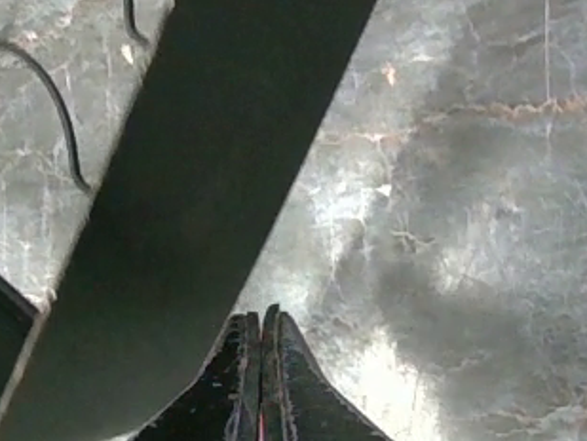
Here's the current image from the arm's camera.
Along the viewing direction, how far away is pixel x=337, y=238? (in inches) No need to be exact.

7

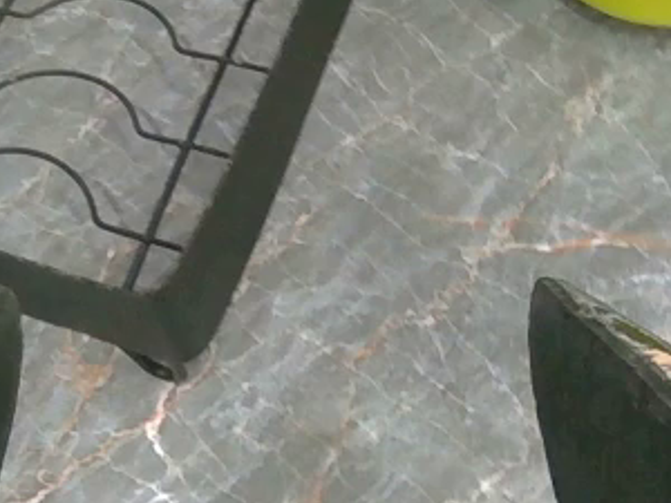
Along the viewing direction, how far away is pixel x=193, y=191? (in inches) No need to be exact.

13

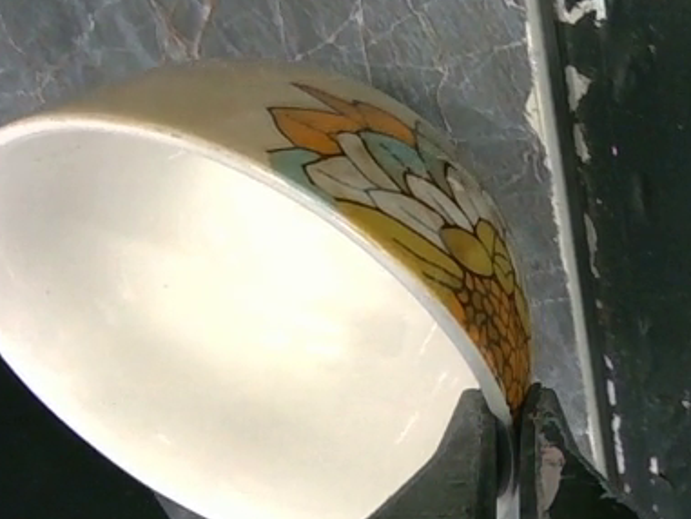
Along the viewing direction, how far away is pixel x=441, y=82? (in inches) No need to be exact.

7

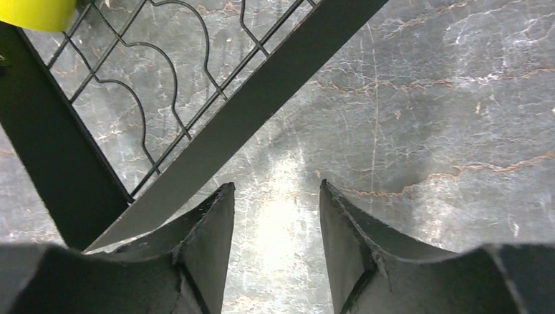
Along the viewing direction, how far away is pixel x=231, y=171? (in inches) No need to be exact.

8

